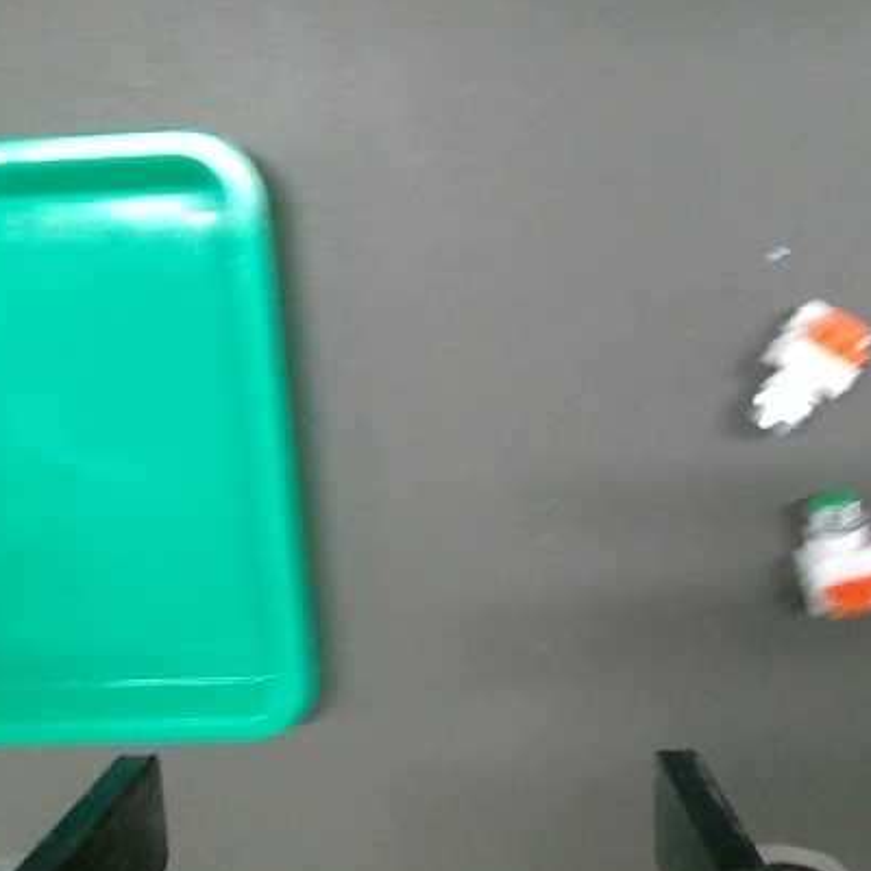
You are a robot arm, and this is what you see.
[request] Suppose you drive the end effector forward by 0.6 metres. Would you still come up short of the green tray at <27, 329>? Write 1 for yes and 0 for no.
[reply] 0
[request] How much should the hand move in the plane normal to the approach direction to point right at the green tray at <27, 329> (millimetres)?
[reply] 233 millimetres to the left, 124 millimetres up.
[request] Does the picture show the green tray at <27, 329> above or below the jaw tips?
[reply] Above.
